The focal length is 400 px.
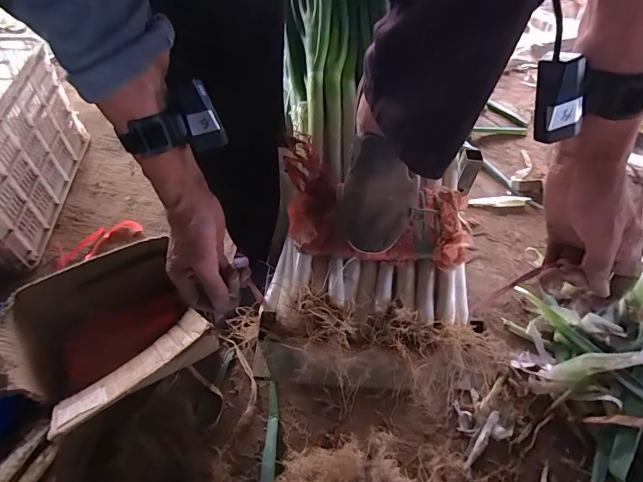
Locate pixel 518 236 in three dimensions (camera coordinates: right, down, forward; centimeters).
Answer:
(55.8, -1.2, 113.5)

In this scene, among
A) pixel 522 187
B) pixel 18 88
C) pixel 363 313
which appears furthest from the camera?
pixel 522 187

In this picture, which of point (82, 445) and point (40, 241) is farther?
point (40, 241)

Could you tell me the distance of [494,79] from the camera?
0.999ft

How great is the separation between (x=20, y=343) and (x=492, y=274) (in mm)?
1066

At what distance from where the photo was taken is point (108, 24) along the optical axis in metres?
0.322

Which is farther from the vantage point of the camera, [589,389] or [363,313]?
[589,389]

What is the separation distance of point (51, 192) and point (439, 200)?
3.592ft

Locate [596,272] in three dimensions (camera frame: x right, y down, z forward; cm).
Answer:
(28.2, 3.3, 41.3)

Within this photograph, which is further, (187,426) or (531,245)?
(531,245)

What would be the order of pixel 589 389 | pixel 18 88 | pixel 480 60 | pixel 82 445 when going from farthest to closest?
pixel 18 88, pixel 589 389, pixel 82 445, pixel 480 60

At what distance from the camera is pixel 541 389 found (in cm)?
85.4

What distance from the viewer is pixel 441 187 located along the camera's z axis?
592 mm

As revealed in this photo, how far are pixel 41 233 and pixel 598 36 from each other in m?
1.226

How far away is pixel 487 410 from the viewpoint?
82.7 centimetres

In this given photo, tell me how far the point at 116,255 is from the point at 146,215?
0.343 meters

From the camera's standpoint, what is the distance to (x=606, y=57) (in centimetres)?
32.9

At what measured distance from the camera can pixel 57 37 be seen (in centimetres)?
31.1

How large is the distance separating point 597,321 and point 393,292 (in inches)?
26.53

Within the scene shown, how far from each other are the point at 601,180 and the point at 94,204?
122.7cm

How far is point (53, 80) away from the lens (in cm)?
115.6

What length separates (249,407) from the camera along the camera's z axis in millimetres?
804

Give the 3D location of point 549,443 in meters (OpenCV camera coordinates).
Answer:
(0.456, 0.405, 0.800)
